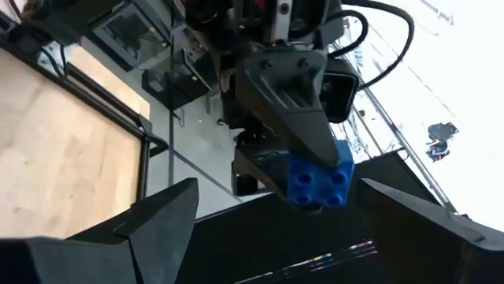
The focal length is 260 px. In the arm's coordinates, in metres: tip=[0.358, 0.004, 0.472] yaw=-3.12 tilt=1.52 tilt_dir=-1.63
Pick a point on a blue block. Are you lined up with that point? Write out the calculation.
Blue block: pixel (317, 184)
Spot straight below the gripper: below the picture
Gap right in the picture ≈ 0.022 m
Gap up in the picture ≈ 0.019 m
Picture right, in the arm's axes = (cos(yaw), sin(yaw)) = (cos(-3.12), sin(-3.12)) = (-1.000, -0.022)
Picture up, in the arm's axes = (-sin(yaw), cos(yaw)) = (0.022, -1.000)
Move = gap right * picture right + gap up * picture up = 0.022 * (-1.000, -0.022) + 0.019 * (0.022, -1.000) = (-0.022, -0.019) m
Target = tip + move = (0.358, 0.004) + (-0.022, -0.019) = (0.336, -0.015) m
Distance to move = sqrt((-0.022)^2 + (-0.019)^2) = 0.029 m
Lined up (within 0.02 m)? 0.029 >= 0.02, so no
